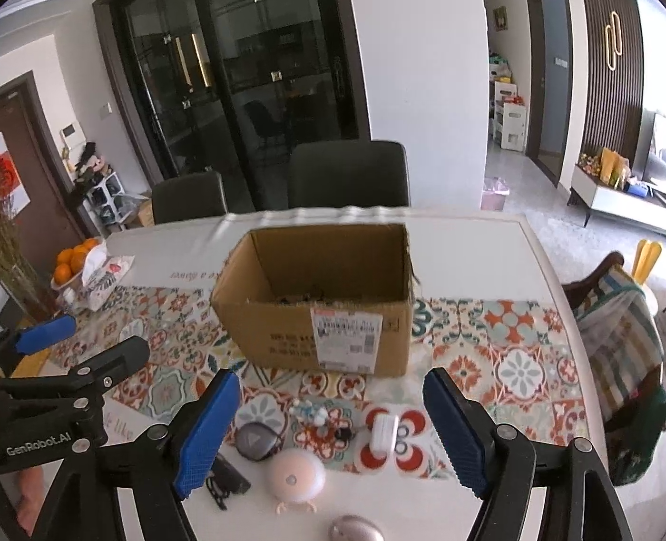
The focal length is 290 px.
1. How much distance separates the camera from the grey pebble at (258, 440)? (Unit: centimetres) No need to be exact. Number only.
31
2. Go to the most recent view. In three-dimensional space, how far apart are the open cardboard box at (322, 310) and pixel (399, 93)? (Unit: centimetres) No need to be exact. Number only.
130
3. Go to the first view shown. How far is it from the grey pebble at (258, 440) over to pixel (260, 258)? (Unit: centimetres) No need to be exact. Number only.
27
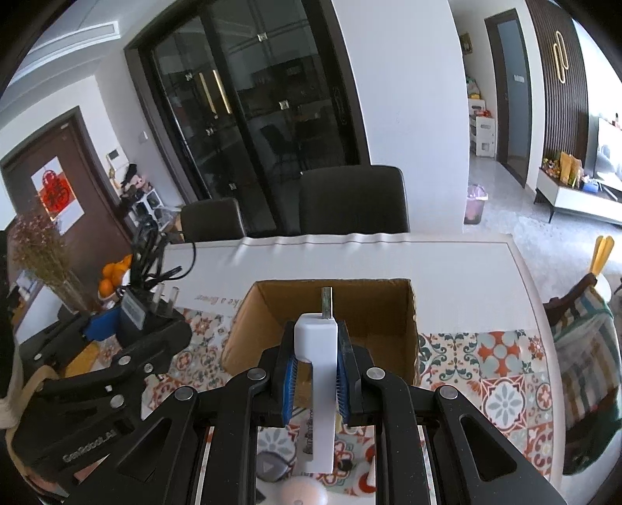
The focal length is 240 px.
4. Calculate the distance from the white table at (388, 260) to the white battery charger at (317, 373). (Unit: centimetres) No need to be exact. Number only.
49
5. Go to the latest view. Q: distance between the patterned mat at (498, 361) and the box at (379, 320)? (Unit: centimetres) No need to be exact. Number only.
24
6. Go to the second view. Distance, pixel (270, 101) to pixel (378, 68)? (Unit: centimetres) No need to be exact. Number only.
70
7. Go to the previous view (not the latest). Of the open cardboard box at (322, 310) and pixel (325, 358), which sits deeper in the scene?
pixel (325, 358)
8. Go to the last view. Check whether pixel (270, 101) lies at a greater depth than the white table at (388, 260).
yes
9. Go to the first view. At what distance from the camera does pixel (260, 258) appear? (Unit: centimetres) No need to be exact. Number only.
46
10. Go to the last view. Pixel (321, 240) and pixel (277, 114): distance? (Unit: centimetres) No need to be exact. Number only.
112
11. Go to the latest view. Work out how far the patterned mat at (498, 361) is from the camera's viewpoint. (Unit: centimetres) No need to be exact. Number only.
30
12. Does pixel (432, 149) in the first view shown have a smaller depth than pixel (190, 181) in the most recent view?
yes
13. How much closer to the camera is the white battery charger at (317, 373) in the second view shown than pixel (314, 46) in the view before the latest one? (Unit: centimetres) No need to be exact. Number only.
109
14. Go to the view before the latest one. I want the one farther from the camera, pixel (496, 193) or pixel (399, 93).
pixel (496, 193)
